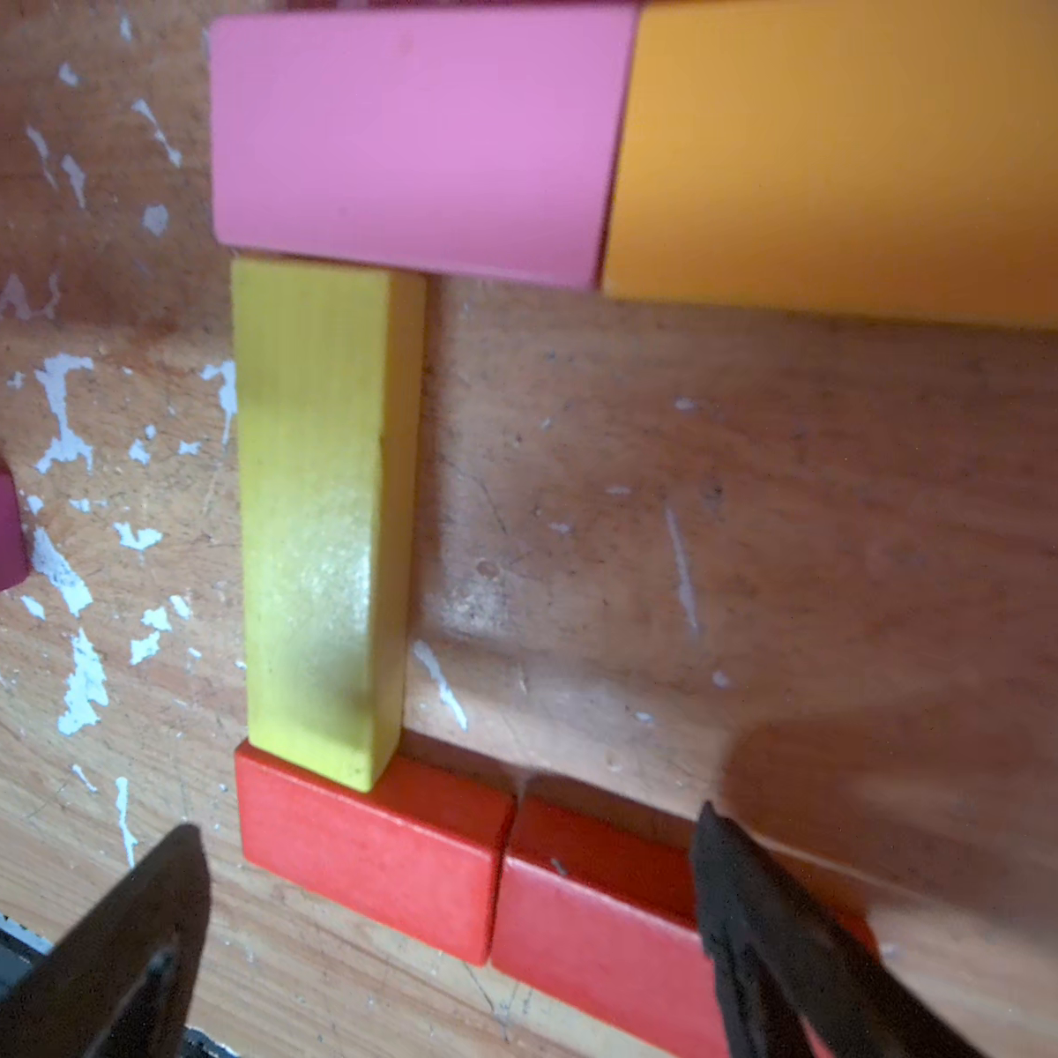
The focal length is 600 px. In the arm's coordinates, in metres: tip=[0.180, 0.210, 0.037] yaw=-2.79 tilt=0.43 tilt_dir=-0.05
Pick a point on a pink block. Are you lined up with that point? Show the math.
Pink block: at (411, 137)
Where the gripper would land: (513, 745)
Gap right in the picture: about -0.013 m
Gap up in the picture: about 0.098 m
Picture right, in the arm's axes = (cos(yaw), sin(yaw)) = (cos(-2.79), sin(-2.79)) = (-0.939, -0.344)
Picture up, in the arm's axes = (-sin(yaw), cos(yaw)) = (0.344, -0.939)
Move = gap right * picture right + gap up * picture up = -0.013 * (-0.939, -0.344) + 0.098 * (0.344, -0.939) = (0.046, -0.088) m
New position = tip + move = (0.180, 0.210) + (0.046, -0.088) = (0.226, 0.122) m
Length of the move = sqrt(0.046^2 + (-0.088)^2) = 0.099 m
Lined up (within 0.02 m)? 0.099 >= 0.02, so no
